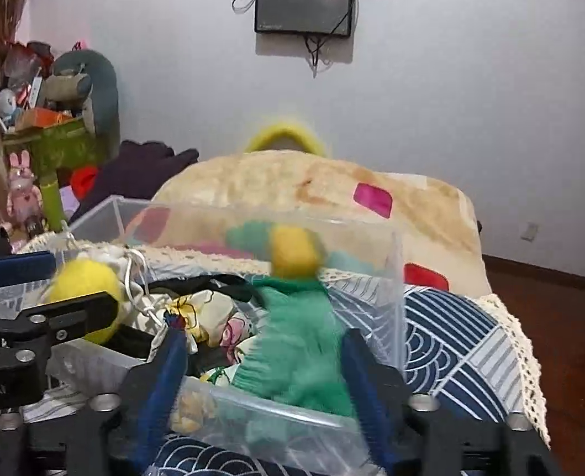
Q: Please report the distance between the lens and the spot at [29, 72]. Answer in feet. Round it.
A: 4 ft
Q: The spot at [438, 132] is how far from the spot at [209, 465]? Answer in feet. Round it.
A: 5 ft
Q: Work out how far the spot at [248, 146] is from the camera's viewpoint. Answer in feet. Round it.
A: 5 ft
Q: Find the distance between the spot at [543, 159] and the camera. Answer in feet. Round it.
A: 4 ft
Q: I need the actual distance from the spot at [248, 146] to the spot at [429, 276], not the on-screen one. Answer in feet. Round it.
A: 4 ft
